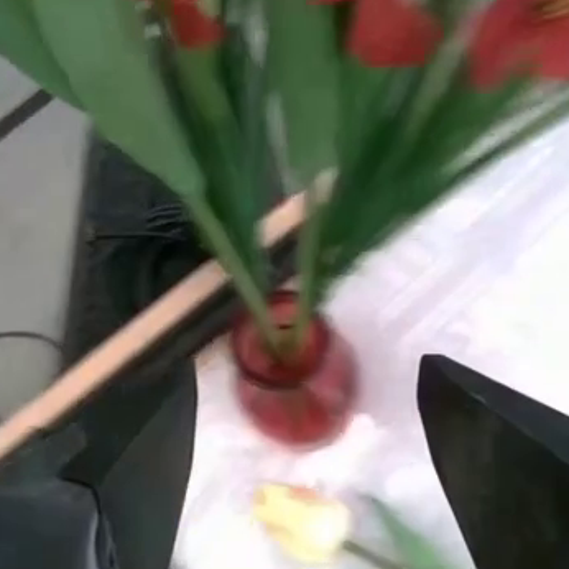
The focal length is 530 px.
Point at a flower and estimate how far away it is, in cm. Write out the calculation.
Location: (393, 32)
Opposite edges: (351, 27), (439, 27)
Apparent size = 439 − 351 = 88 px
True size ≈ 1.8 cm
Depth = focal length × true size ÷ apparent size = 530 × 1.8 ÷ 88 = 10.8 cm
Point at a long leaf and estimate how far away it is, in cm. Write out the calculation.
Location: (112, 69)
Opposite edges: (84, 104), (159, 75)
Apparent size = √((159 − 84)² + (104 − 75)²) = 80 px
True size ≈ 2.0 cm
Depth = focal length × true size ÷ apparent size = 530 × 2.0 ÷ 80 = 13.2 cm
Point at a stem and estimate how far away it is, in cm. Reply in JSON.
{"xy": [349, 546], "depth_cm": 28.4}
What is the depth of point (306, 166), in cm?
15.1
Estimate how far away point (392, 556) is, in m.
0.279
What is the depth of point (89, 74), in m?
0.125
